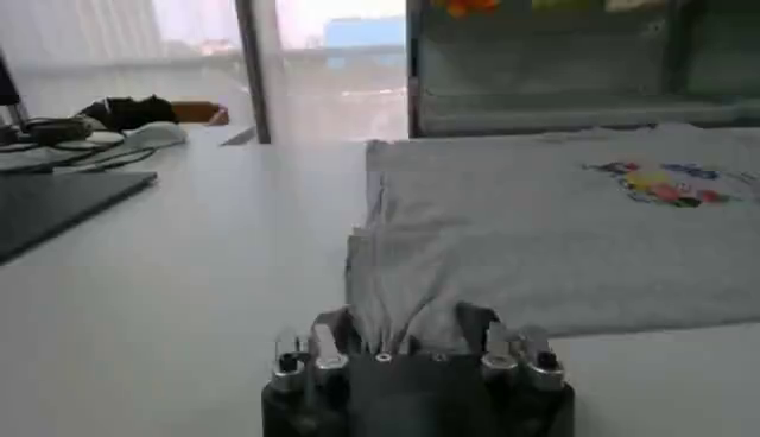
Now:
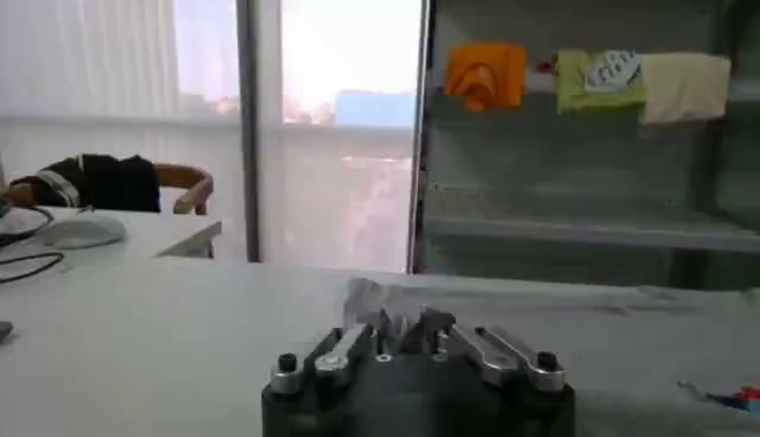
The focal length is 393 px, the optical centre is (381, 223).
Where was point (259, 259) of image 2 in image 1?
[276, 182]
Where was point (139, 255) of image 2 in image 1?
[206, 146]
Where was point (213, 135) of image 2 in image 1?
[218, 70]
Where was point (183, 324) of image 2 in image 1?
[258, 169]
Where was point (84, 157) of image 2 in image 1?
[109, 101]
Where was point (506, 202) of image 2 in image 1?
[493, 101]
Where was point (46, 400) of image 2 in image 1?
[201, 196]
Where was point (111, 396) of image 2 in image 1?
[234, 193]
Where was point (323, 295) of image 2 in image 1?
[345, 151]
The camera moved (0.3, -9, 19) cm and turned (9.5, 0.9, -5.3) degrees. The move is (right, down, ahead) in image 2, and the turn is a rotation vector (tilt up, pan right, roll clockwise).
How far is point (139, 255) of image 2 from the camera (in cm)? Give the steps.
Match in image 1: (206, 146)
Lens distortion: small
With the camera's turn undone = (206, 146) rotated by (-9.5, -0.9, 5.3) degrees = (207, 196)
Parallax in x = 207 - 139 = 68 px
Pixels from centre = 207 - 381 = -174 px
Depth = (focal length * move right - pixels from centre * move ahead) / parallax = (393 * 0.3 - (-174) * 19) / 68 = (117.9 - (-3306)) / 68 = 3423.9 / 68 = 50.4 cm
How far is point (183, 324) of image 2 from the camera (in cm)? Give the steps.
Match in image 1: (258, 169)
Lens distortion: small
With the camera's turn undone = (258, 169) rotated by (-9.5, -0.9, 5.3) degrees = (255, 223)
Parallax in y = 223 - 324 = -101 px
Pixels from centre = 223 - 223 = 0 px
Depth = (focal length * move down - pixels from centre * move ahead) / parallax = (393 * (-9) - 0 * 19) / (-101) = (-3537 - 0) / (-101) = -3537 / (-101) = 35.0 cm
